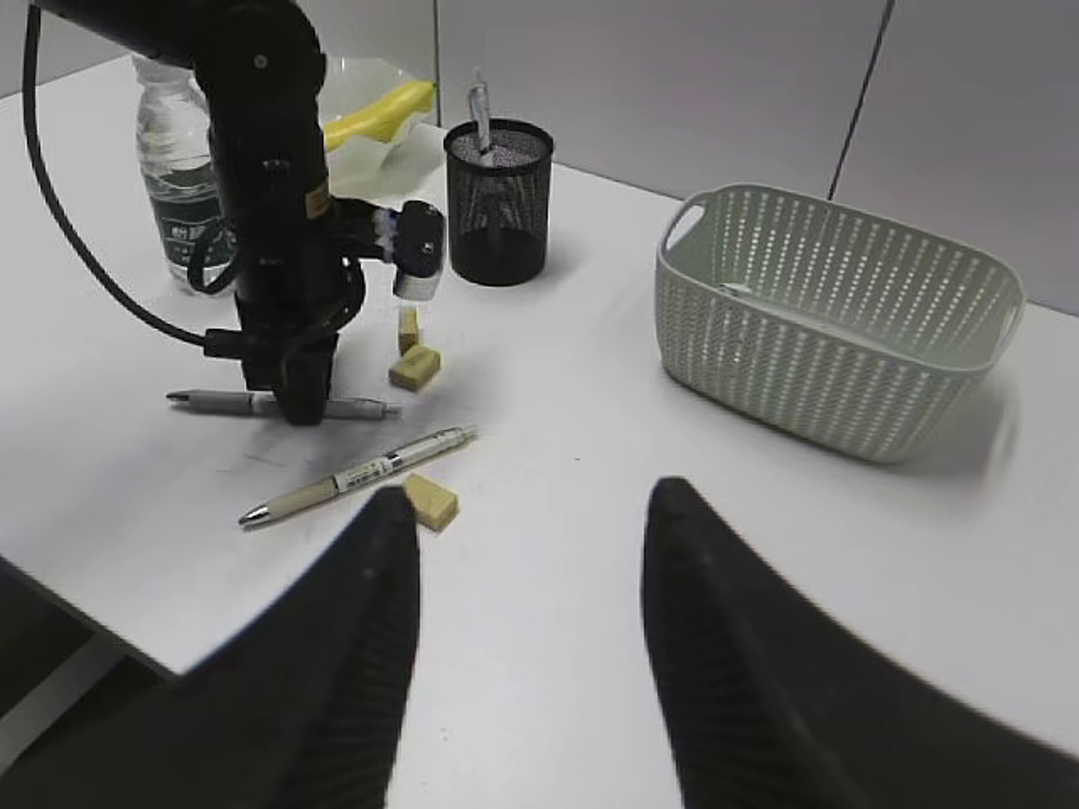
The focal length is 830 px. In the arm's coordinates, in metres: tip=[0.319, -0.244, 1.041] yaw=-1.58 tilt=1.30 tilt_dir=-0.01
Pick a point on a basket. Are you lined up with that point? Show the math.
Basket: at (840, 371)
Spot straight below the gripper: below the image
Gap right in the image ≈ 0.177 m
Gap up in the image ≈ 0.276 m
Image right, in the arm's axes = (cos(yaw), sin(yaw)) = (cos(-1.58), sin(-1.58)) = (-0.009, -1.000)
Image up, in the arm's axes = (-sin(yaw), cos(yaw)) = (1.000, -0.009)
Move = gap right × image right + gap up × image up = 0.177 × (-0.009, -1.000) + 0.276 × (1.000, -0.009) = (0.274, -0.179) m
New position = tip + move = (0.319, -0.244) + (0.274, -0.179) = (0.593, -0.423) m
Length of the move = √(0.274² + (-0.179)²) = 0.327 m
Lined up (within 0.02 m)? 0.327 ≥ 0.02, so no
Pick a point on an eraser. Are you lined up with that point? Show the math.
Eraser: at (432, 501)
Spot straight below the gripper: below the image
Gap right in the image ≈ -0.051 m
Gap up in the image ≈ 0.228 m
Image right, in the arm's axes = (cos(yaw), sin(yaw)) = (cos(-1.58), sin(-1.58)) = (-0.009, -1.000)
Image up, in the arm's axes = (-sin(yaw), cos(yaw)) = (1.000, -0.009)
Move = gap right × image right + gap up × image up = -0.051 × (-0.009, -1.000) + 0.228 × (1.000, -0.009) = (0.228, 0.049) m
New position = tip + move = (0.319, -0.244) + (0.228, 0.049) = (0.547, -0.195) m
Length of the move = √(0.228² + 0.049²) = 0.233 m
Lined up (within 0.02 m)? 0.233 ≥ 0.02, so no
